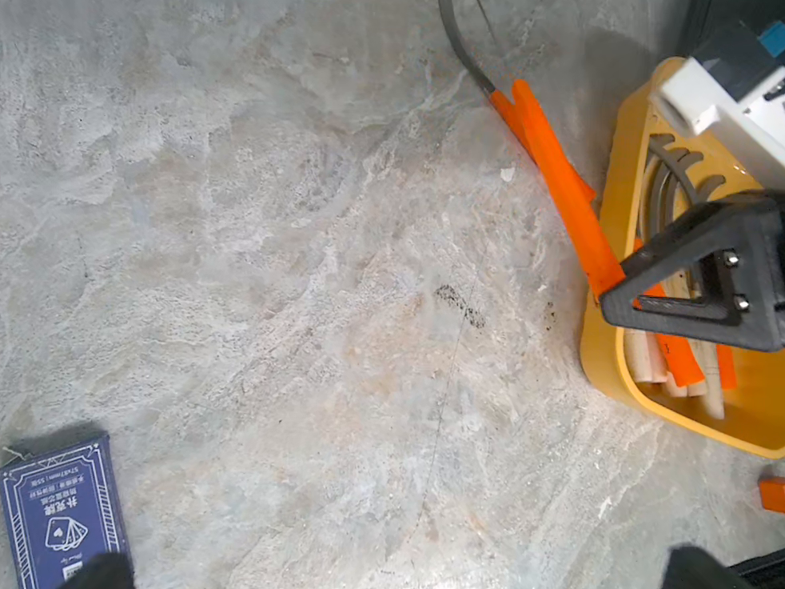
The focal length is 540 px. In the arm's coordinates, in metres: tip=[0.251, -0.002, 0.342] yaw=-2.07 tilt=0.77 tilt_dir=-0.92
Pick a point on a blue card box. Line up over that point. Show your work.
Blue card box: at (65, 522)
Where the gripper would land: (232, 433)
Error right in the image: about -0.100 m
Error up in the image: about -0.046 m
Image right, in the arm's axes = (cos(yaw), sin(yaw)) = (cos(-2.07), sin(-2.07)) = (-0.479, -0.878)
Image up, in the arm's axes = (-sin(yaw), cos(yaw)) = (0.878, -0.479)
Move = error right * image right + error up * image up = -0.100 * (-0.479, -0.878) + (-0.046) * (0.878, -0.479) = (0.008, 0.110) m
Goal = tip + move = (0.251, -0.002) + (0.008, 0.110) = (0.259, 0.108) m
Length of the move = sqrt(0.008^2 + 0.110^2) = 0.110 m
Lined up before moving (within 0.02 m)? 0.110 >= 0.02, so no
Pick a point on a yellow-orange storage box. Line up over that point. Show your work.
Yellow-orange storage box: at (609, 355)
Where the gripper would land: (232, 433)
Error right in the image: about 0.315 m
Error up in the image: about 0.056 m
Image right, in the arm's axes = (cos(yaw), sin(yaw)) = (cos(-2.07), sin(-2.07)) = (-0.479, -0.878)
Image up, in the arm's axes = (-sin(yaw), cos(yaw)) = (0.878, -0.479)
Move = error right * image right + error up * image up = 0.315 * (-0.479, -0.878) + 0.056 * (0.878, -0.479) = (-0.102, -0.303) m
Goal = tip + move = (0.251, -0.002) + (-0.102, -0.303) = (0.149, -0.305) m
Length of the move = sqrt((-0.102)^2 + (-0.303)^2) = 0.320 m
Lined up before moving (within 0.02 m)? 0.320 >= 0.02, so no
